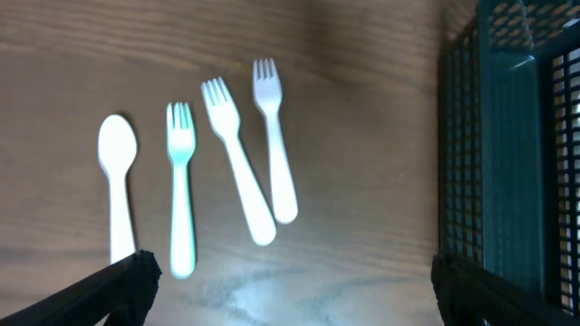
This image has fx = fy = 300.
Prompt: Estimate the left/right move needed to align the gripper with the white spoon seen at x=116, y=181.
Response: 16.6 cm left.

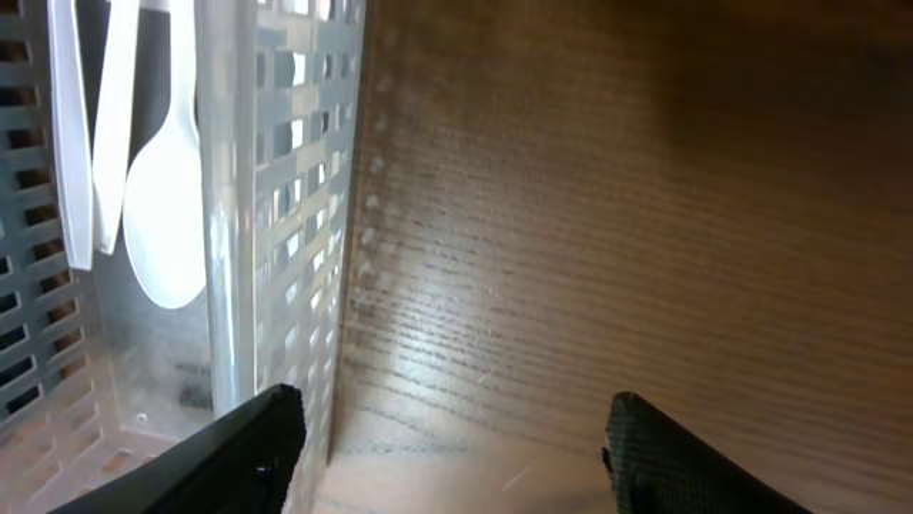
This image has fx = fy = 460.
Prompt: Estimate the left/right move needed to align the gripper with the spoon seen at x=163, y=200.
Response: 10.7 cm left.

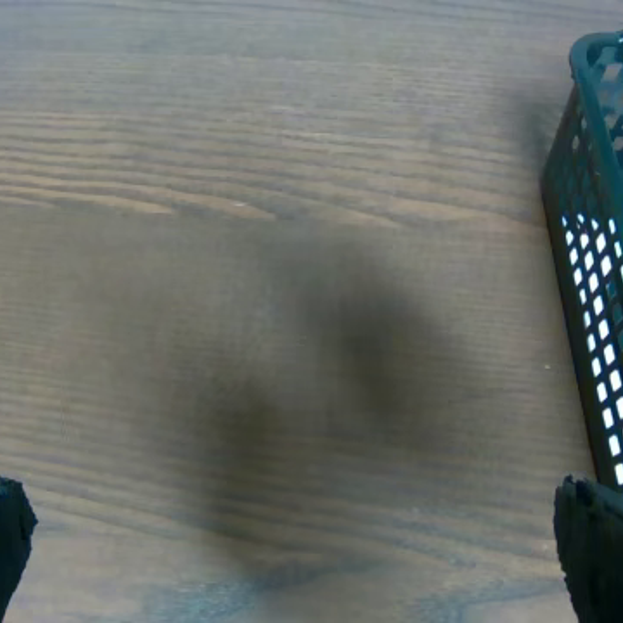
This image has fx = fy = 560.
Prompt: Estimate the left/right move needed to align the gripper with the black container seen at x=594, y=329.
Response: 14.4 cm right.

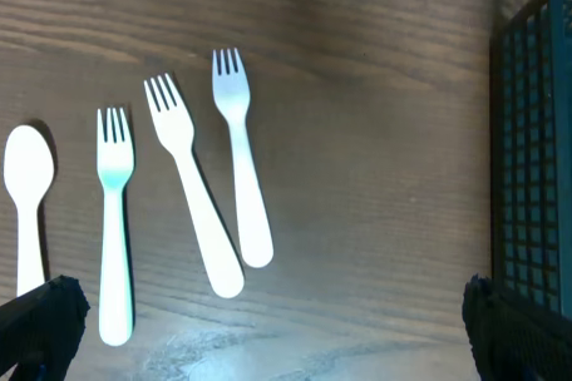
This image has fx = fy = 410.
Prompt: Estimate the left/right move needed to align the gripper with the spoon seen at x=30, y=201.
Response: 16.7 cm left.

